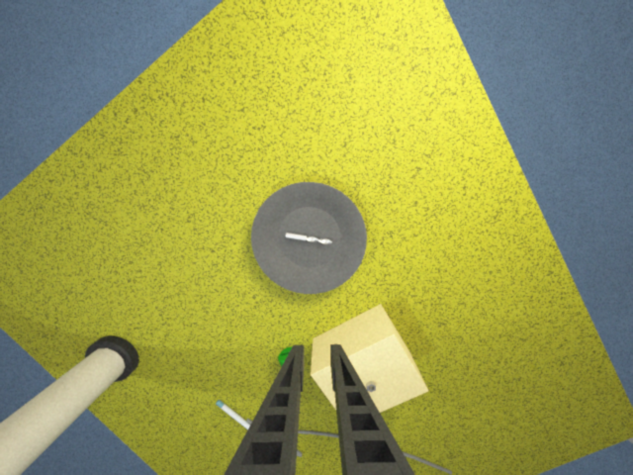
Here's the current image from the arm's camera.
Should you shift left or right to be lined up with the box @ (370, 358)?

With the gripper as reference, the box sits to the right.

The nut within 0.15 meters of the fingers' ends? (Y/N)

N

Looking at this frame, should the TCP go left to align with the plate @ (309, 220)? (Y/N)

Y

